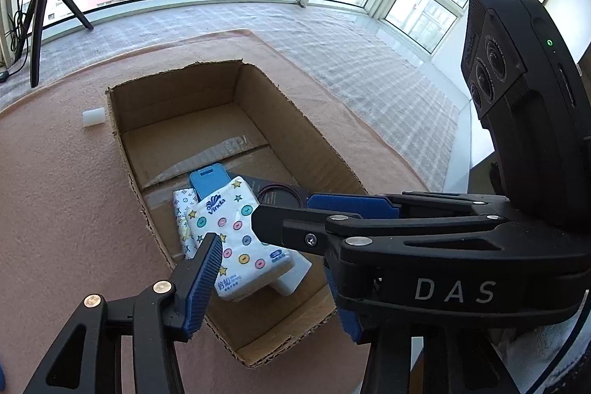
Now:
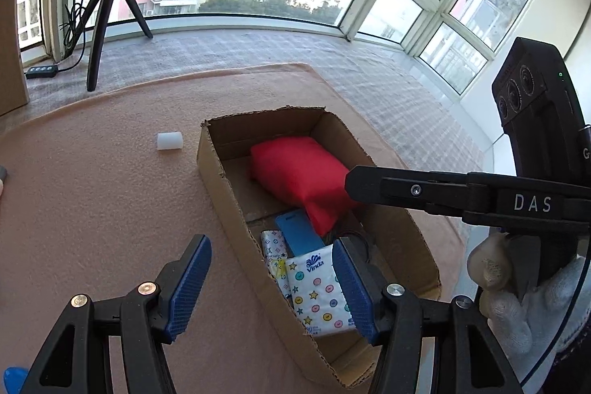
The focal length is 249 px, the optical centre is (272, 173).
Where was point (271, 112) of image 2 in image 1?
[179, 71]
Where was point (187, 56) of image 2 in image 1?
[123, 39]
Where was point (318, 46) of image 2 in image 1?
[265, 13]
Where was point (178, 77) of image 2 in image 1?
[110, 59]
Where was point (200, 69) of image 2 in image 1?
[132, 48]
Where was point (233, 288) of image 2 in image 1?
[144, 252]
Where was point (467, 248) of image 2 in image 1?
hidden
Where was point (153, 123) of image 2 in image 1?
[82, 104]
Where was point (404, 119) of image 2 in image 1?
[360, 73]
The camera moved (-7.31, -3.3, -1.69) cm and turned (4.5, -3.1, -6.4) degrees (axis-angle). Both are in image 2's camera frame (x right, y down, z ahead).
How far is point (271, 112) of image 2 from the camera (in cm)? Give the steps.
In image 1: (179, 71)
Lens distortion: too large to triangulate
Estimated depth ≈ 26.4 cm
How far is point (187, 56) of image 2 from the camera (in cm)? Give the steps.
In image 1: (123, 39)
Lens distortion: too large to triangulate
Estimated depth ≈ 39.9 cm
